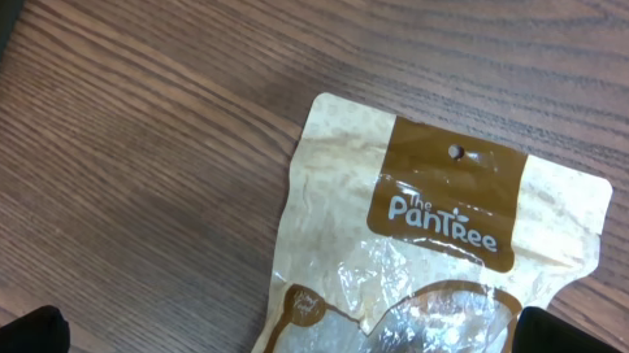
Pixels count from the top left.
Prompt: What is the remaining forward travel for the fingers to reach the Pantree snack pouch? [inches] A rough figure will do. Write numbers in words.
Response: Four inches

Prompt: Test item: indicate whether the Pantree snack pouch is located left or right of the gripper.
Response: Right

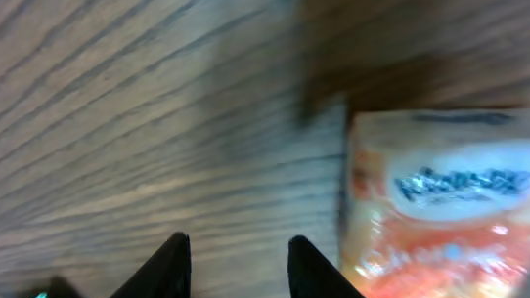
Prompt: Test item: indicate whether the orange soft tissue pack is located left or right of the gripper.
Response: Right

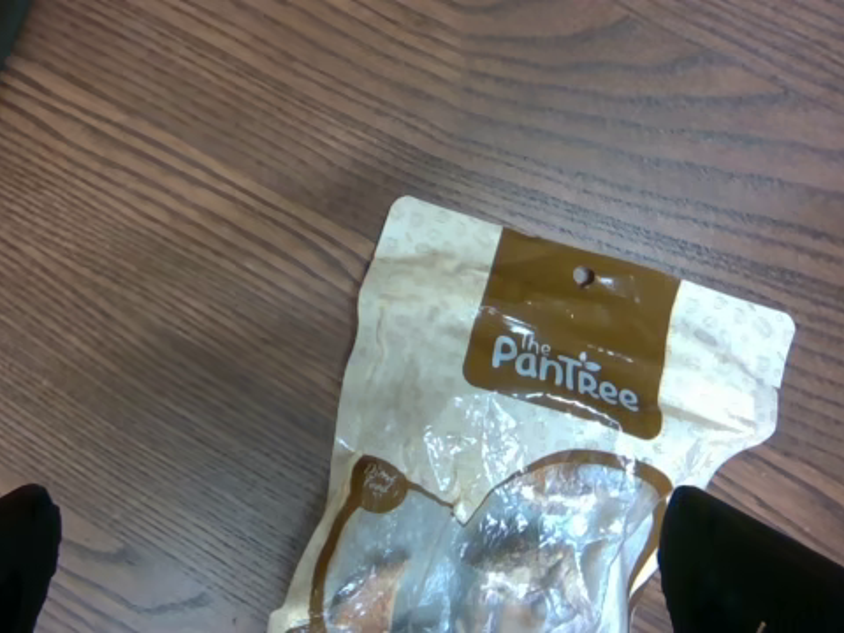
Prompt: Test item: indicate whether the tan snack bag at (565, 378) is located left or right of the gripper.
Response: Right

